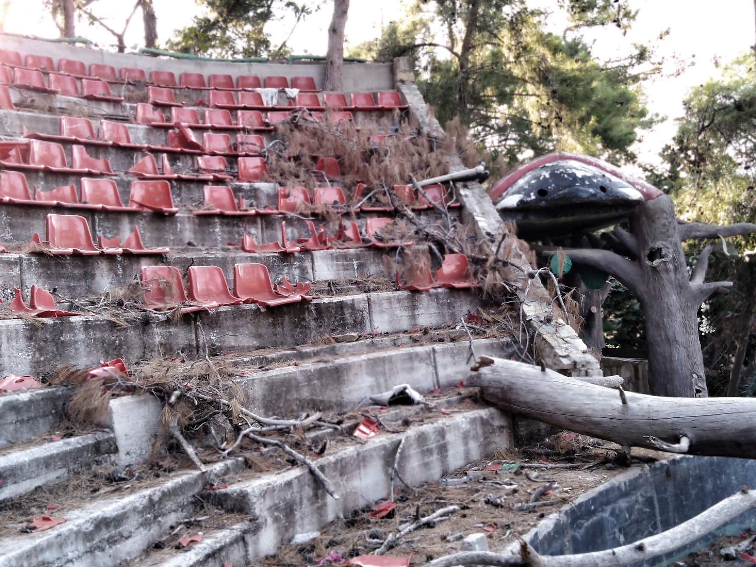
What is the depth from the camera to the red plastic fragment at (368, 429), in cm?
457.4
